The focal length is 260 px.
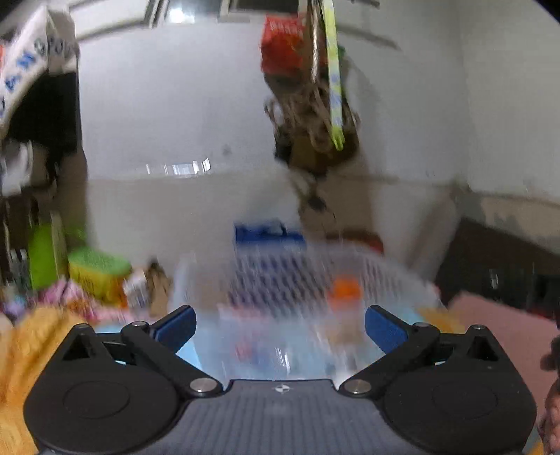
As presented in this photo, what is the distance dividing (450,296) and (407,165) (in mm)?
665

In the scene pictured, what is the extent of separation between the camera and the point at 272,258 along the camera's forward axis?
1.276 ft

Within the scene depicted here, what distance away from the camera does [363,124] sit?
96.8 centimetres

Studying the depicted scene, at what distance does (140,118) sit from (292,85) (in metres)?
0.612

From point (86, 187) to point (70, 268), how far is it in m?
0.350

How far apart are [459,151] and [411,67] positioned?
1.635 ft

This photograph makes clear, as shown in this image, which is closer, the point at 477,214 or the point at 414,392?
the point at 414,392

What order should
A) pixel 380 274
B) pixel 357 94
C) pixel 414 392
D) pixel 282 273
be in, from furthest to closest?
pixel 357 94
pixel 282 273
pixel 380 274
pixel 414 392

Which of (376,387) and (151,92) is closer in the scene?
(376,387)

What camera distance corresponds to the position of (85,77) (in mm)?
713

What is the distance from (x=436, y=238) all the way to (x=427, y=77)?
82.9 cm

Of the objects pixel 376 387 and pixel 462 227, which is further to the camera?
pixel 462 227

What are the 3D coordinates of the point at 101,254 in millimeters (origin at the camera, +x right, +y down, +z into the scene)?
(-762, 28, 929)

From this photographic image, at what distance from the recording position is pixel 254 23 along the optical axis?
0.777m

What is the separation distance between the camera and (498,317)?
24.82 inches

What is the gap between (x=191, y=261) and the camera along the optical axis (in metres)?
0.341

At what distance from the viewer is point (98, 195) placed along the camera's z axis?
2.911ft

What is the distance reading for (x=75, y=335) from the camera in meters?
0.071

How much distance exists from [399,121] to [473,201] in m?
0.578

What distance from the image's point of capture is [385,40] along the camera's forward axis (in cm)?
85.2

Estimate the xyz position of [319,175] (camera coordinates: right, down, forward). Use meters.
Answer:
(0.143, -0.259, 0.902)

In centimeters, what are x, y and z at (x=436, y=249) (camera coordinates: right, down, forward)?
(81.7, 0.7, 118.9)

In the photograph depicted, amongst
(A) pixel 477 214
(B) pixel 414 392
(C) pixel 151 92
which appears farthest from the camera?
(A) pixel 477 214
